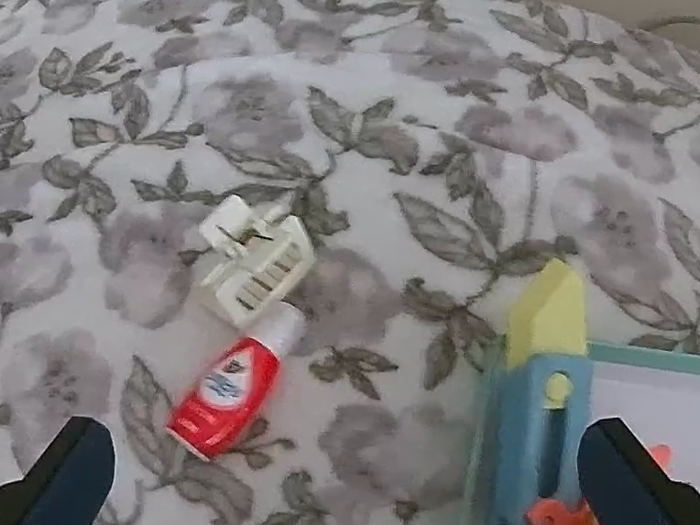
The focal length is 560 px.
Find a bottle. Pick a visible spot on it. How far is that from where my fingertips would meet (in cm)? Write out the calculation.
Where the fingertips would meet: pixel (341, 410), depth ≈ 13.1 cm
Bottle: pixel (214, 412), depth ≈ 21.5 cm
Forward = object depth − fingertip depth = 21.5 − 13.1 = 8.4 cm
Right of the fingertips ≈ -5.0 cm
Down from the fingertips ≈ 2.4 cm
Total distance = √(forward² + right² + down²) = √(8.4² + (-5.0)² + 2.4²) = 10.1 cm
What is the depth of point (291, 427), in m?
0.230
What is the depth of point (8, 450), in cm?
22.0
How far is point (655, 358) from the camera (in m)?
0.215
